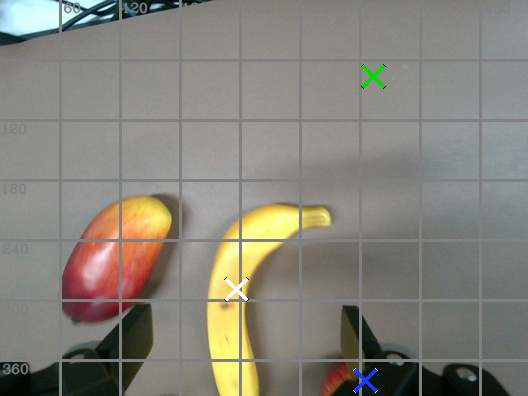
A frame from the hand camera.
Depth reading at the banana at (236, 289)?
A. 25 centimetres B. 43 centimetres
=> A.
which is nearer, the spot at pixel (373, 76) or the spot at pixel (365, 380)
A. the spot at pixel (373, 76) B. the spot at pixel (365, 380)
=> B.
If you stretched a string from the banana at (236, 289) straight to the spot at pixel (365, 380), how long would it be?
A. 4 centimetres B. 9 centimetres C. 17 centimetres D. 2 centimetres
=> C.
